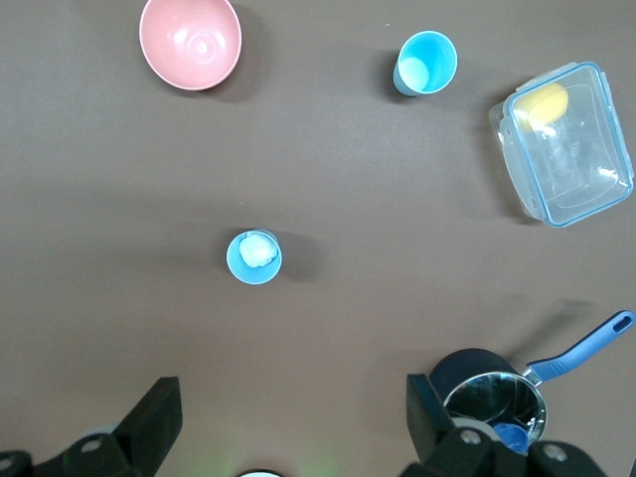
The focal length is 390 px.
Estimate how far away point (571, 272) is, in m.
0.64
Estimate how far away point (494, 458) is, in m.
0.10
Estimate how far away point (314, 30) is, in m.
0.56
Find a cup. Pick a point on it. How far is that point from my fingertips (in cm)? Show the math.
Where the fingertips would meet: at (295, 380), depth ≈ 16.4 cm
Cup: at (254, 256), depth ≈ 60.6 cm
Forward = object depth − fingertip depth = 60.6 − 16.4 = 44.2 cm
Right of the fingertips ≈ -9.2 cm
Down from the fingertips ≈ -3.3 cm
Total distance = √(forward² + right² + down²) = √(44.2² + (-9.2)² + (-3.3)²) = 45.3 cm
